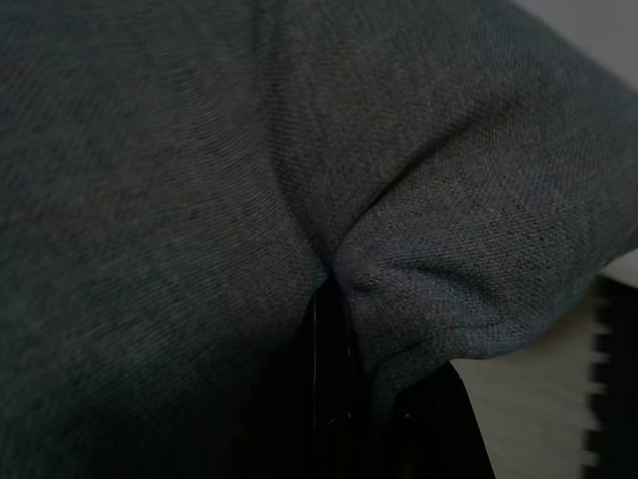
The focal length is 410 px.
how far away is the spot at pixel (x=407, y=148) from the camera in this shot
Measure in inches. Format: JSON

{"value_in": 3.2}

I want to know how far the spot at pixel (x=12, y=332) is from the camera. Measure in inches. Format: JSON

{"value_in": 2.4}

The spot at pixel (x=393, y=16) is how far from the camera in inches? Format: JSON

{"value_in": 3.3}

